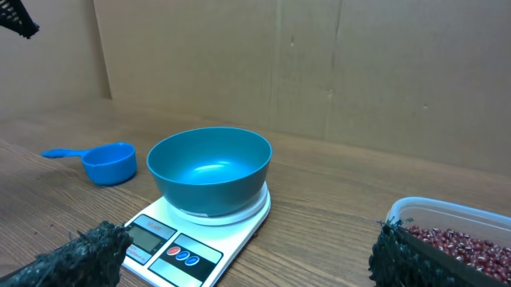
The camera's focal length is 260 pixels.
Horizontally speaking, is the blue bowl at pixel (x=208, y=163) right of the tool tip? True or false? false
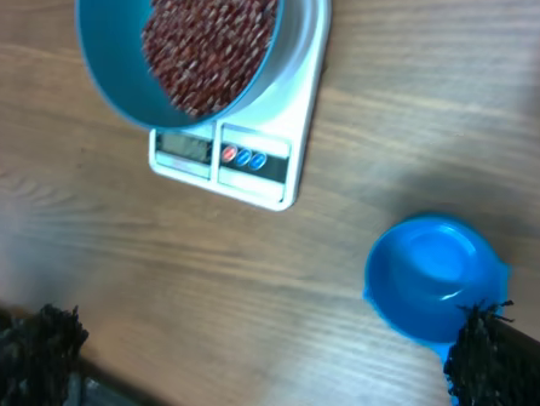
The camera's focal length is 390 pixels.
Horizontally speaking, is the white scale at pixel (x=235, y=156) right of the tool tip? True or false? false
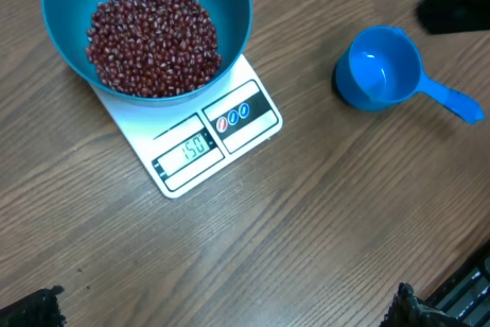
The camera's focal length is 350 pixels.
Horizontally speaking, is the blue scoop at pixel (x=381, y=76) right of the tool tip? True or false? true
